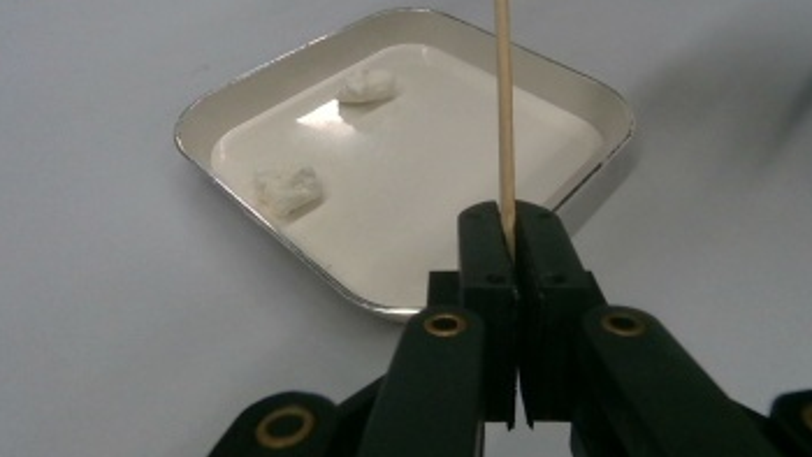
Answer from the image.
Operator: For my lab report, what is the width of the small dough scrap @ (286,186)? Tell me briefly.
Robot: About 1.7 cm across.
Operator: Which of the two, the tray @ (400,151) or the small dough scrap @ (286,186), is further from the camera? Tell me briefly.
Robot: The tray is the more distant one.
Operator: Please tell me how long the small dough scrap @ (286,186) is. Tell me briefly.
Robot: Around 2.4 cm, longest side.
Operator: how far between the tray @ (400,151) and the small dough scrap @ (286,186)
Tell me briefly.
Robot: About 5.3 cm apart.
